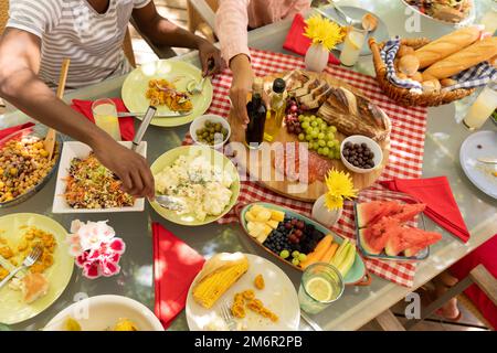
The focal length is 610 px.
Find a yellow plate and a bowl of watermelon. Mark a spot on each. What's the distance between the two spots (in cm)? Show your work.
Yellow plate: pixel (169, 74), depth ≈ 186.0 cm
Bowl of watermelon: pixel (392, 226), depth ≈ 153.7 cm
Difference in the image plane ≈ 74.6 cm
Depth difference = 186.0 − 153.7 = 32.3 cm
Straight-line distance = √(difference in the image plane² + depth difference²) = √(74.6² + 32.3²) = 81.3 cm
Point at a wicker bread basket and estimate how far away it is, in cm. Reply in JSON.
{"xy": [404, 92], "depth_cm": 183.4}
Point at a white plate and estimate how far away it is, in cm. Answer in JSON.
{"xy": [106, 314], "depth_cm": 140.0}
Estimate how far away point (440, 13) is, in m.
2.105
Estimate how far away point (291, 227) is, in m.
1.563
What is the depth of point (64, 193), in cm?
153.0
